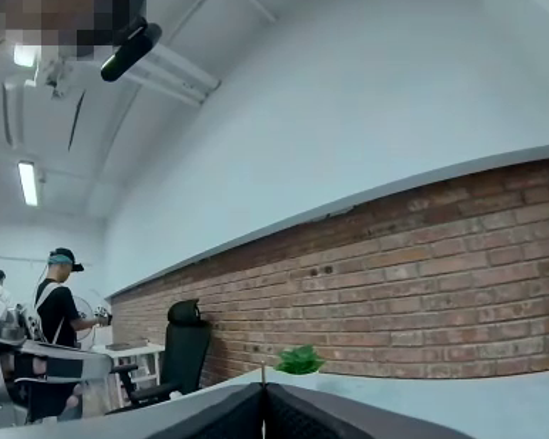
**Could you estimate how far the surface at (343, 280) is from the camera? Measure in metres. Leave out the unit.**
0.808

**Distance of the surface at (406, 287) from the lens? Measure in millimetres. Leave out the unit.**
656

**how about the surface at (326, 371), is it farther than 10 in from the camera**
Yes

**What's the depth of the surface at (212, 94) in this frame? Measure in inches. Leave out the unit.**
68.1

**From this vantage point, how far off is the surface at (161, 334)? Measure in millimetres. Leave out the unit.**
1706

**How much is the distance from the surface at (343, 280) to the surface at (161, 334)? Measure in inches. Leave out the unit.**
72.4

